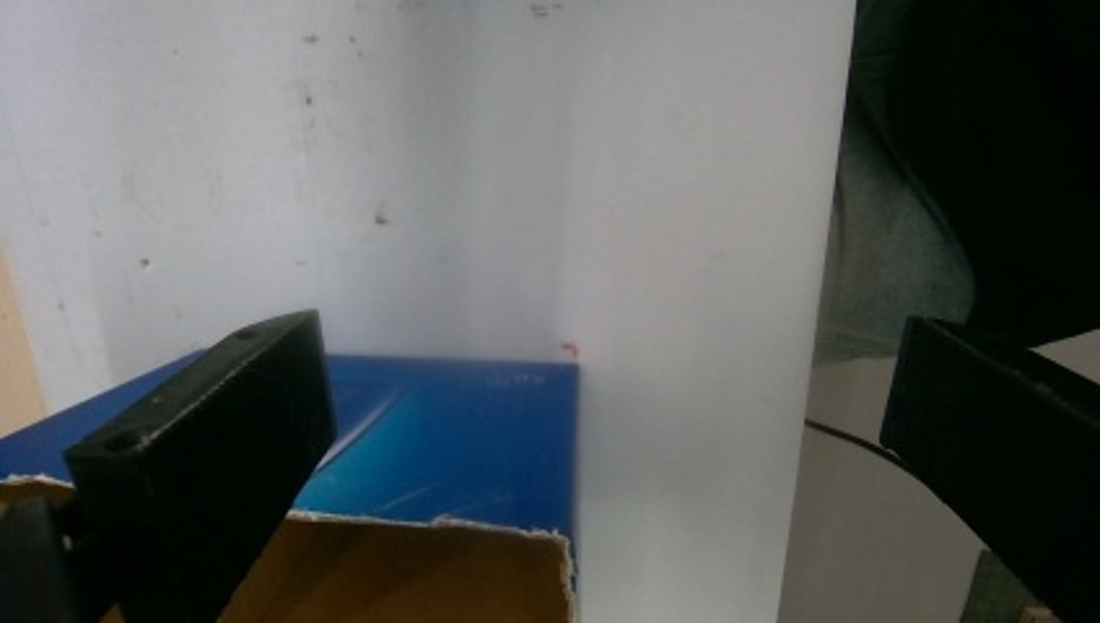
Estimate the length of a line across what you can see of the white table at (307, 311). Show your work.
Actual size ≈ 49.8 cm
Edge pixels: (24, 311), (815, 311)
Apparent size = 815 - 24 = 791 px
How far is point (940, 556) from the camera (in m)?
1.146
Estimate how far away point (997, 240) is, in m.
0.367
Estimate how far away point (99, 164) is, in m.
0.333
